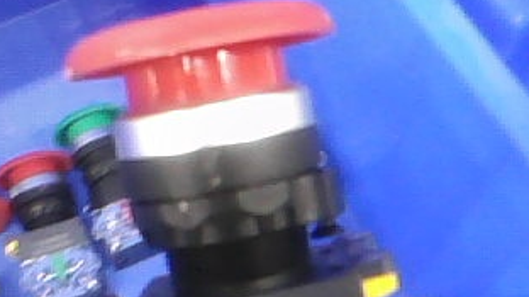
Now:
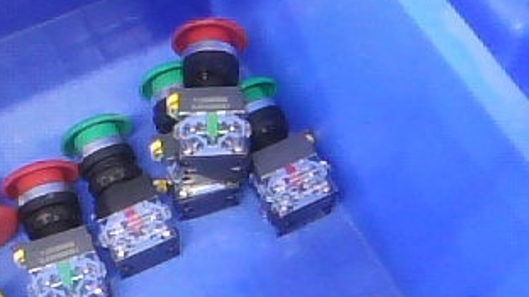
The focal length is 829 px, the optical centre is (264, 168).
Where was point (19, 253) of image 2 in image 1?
[12, 245]
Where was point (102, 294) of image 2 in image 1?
[97, 286]
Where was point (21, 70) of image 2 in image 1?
[14, 59]
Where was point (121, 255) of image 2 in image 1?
[115, 247]
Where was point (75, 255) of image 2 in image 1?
[69, 247]
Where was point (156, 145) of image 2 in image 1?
hidden
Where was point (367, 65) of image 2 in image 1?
[364, 57]
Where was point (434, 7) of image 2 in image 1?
out of view
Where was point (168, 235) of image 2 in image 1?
hidden
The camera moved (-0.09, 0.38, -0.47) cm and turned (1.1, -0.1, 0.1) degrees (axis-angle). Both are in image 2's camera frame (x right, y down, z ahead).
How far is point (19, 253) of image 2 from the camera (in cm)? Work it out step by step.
In image 1: (12, 245)
Lens distortion: small
Without the rotation = (12, 245) rotated by (-1.1, 0.1, -0.1) degrees = (13, 261)
Disparity in y = 261 - 253 = 8 px, too small to triangulate
Estimated depth ≈ 39.5 cm
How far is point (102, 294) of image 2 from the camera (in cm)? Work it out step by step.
In image 1: (97, 286)
Lens distortion: small
Without the rotation = (97, 286) rotated by (-1.1, 0.1, -0.1) degrees = (98, 303)
Disparity in y = 303 - 294 = 9 px, too small to triangulate
Estimated depth ≈ 38.8 cm
